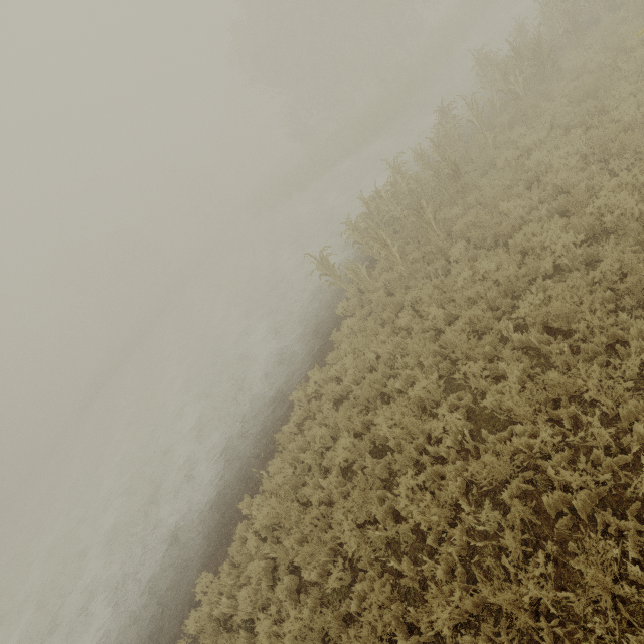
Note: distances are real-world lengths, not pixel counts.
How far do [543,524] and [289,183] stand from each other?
3008 cm

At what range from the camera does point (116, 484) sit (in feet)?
53.3

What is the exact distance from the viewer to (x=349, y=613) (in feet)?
16.5

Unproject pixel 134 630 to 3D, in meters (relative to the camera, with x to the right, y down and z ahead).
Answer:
(-4.83, 7.93, 8.28)

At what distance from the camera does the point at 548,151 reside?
852cm

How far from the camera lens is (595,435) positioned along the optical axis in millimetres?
4023

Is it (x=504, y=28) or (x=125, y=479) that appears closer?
(x=125, y=479)

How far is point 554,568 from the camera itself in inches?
151

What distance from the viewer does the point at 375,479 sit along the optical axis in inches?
239

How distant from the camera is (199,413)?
1445 cm

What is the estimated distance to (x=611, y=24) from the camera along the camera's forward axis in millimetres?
9336

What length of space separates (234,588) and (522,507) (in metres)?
5.97

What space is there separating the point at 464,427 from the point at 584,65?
1180 centimetres

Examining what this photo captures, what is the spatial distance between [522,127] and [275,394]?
1117 centimetres

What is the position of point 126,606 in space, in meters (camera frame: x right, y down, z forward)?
(-5.59, 8.12, 9.20)

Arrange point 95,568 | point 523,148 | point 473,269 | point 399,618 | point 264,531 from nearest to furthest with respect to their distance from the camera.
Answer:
point 399,618
point 264,531
point 473,269
point 523,148
point 95,568

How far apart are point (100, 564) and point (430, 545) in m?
13.5

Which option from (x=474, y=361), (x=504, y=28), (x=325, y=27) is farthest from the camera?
(x=325, y=27)

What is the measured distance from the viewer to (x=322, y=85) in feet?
89.6

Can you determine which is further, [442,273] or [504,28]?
[504,28]

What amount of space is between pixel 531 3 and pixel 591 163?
20081 millimetres

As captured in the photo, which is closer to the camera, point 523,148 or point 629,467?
point 629,467
